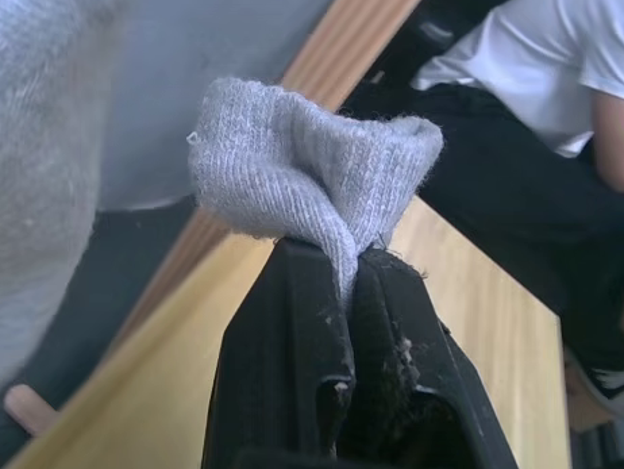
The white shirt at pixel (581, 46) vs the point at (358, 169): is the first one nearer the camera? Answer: no
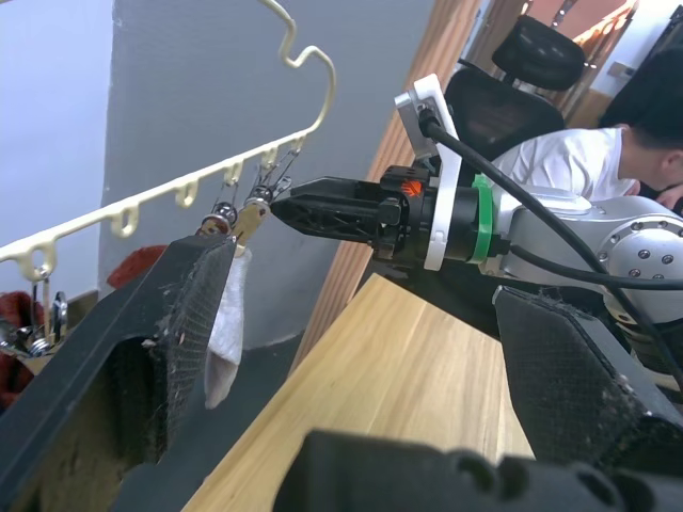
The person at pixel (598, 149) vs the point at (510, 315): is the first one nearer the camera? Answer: no
